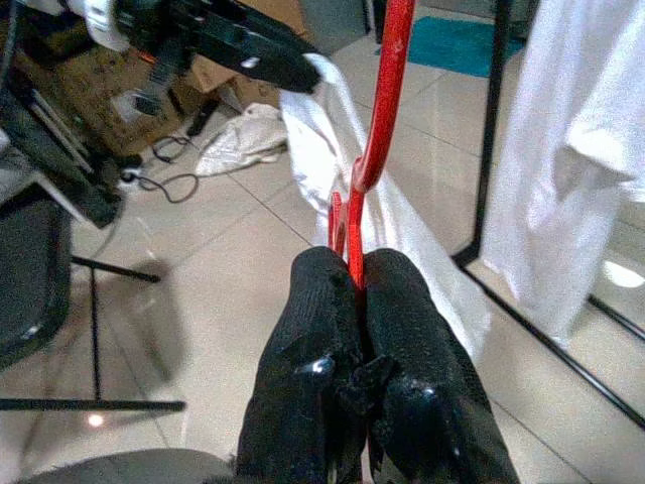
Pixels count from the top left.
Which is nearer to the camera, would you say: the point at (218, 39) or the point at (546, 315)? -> The closer one is the point at (218, 39).
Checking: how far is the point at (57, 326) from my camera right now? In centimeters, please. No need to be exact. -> Depth: 72 cm.
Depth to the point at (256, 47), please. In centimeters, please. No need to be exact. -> Depth: 22 cm.
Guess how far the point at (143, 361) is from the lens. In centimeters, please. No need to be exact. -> Close to 97 cm.
